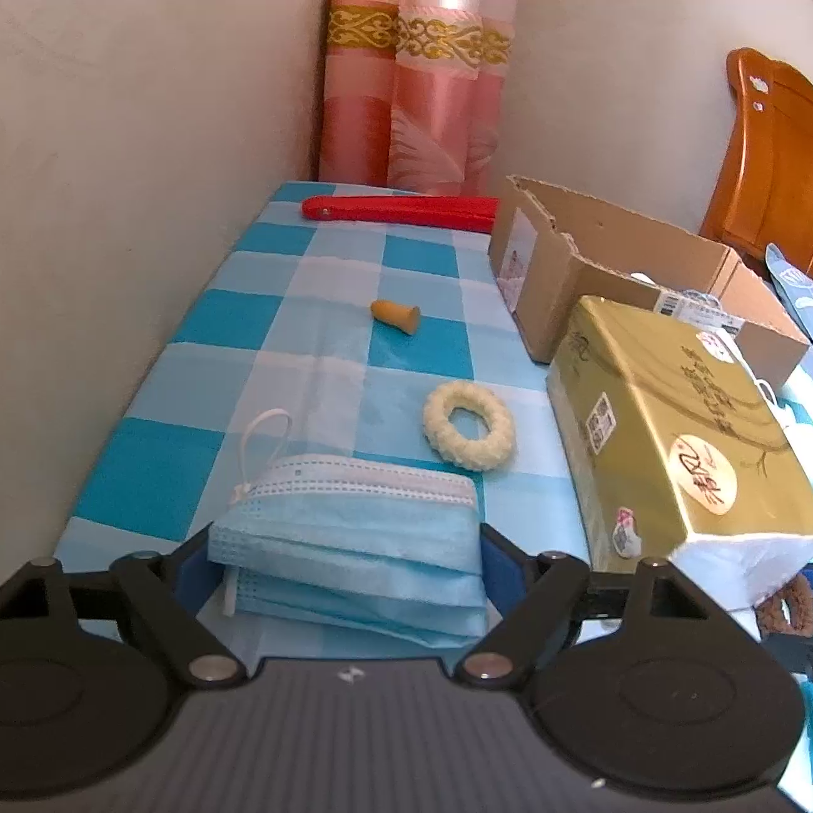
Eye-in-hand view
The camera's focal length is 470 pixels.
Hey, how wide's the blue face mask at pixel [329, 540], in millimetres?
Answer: about 49 millimetres
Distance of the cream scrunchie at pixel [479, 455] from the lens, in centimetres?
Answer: about 18.1 centimetres
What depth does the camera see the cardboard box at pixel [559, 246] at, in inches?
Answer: about 8.2 inches
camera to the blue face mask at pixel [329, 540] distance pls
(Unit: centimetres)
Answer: about 12.0 centimetres
